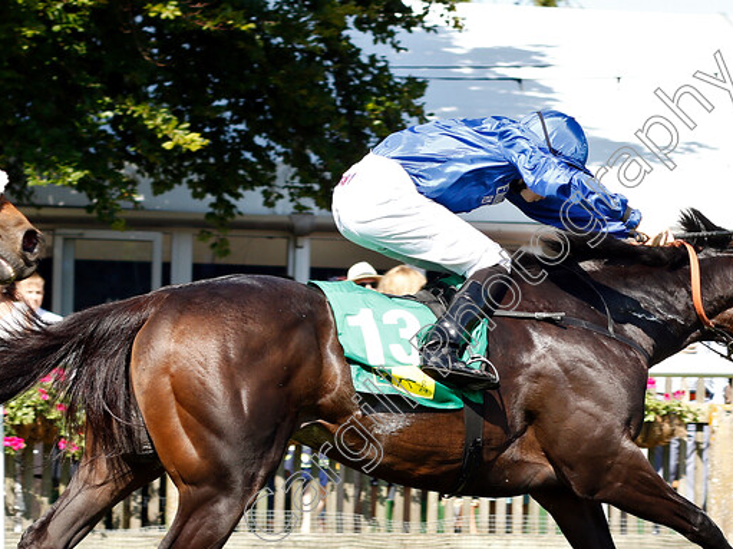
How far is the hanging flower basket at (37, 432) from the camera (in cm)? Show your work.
Edges: (11, 428), (58, 429)
Actual size ≈ 25.7 cm
Apparent size = √((58 − 11)² + (429 − 428)²) = 47 px
Focal length ≈ 2580 px
Distance = focal length × actual size ÷ apparent size = 2580 × 25.7 ÷ 47 = 1410.8 cm
